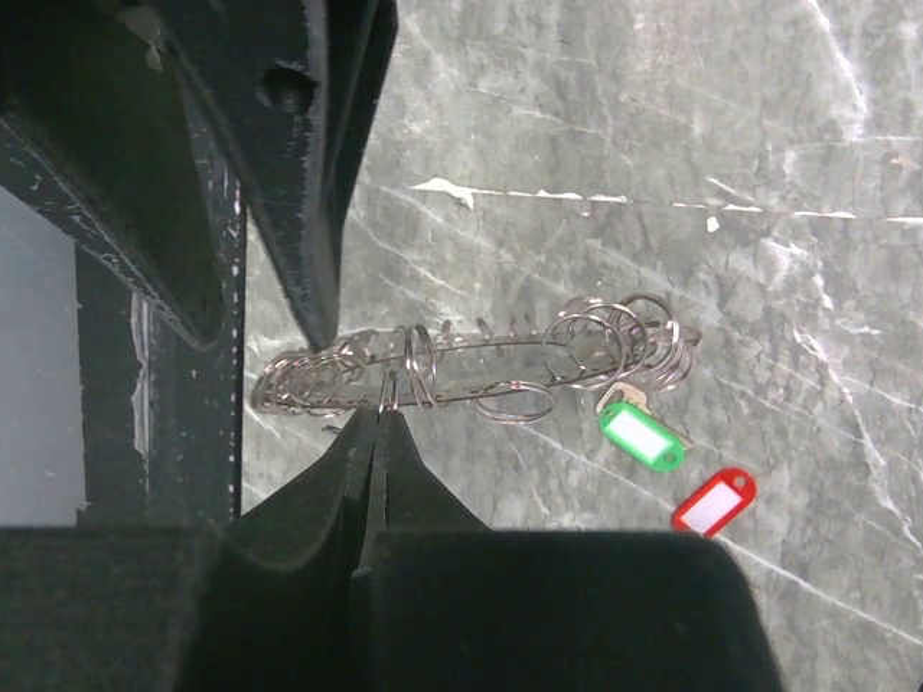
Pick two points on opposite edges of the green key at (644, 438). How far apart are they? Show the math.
Physical size ≈ 5.0 cm
Edge pixels: (601, 409), (681, 463)
Size in the image = √((681 - 601)² + (463 - 409)²) = 97 px
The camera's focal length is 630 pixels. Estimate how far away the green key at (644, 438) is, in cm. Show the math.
Distance = focal length × physical size / size in the image = 630 × 5.0 / 97 = 32.5 cm
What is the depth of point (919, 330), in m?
0.295
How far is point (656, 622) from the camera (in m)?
0.030
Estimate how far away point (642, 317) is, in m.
0.325
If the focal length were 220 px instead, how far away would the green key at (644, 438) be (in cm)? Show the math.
Distance = focal length × physical size / size in the image = 220 × 5.0 / 97 = 11.3 cm
